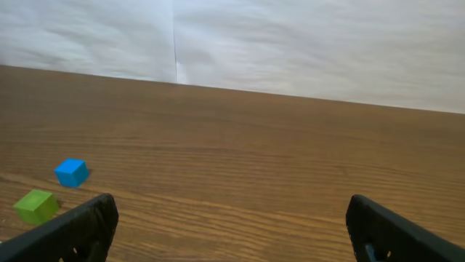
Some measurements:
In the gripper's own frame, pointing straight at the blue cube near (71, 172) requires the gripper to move down.
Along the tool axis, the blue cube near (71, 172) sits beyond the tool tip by 173 millimeters.
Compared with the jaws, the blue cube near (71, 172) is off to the left.
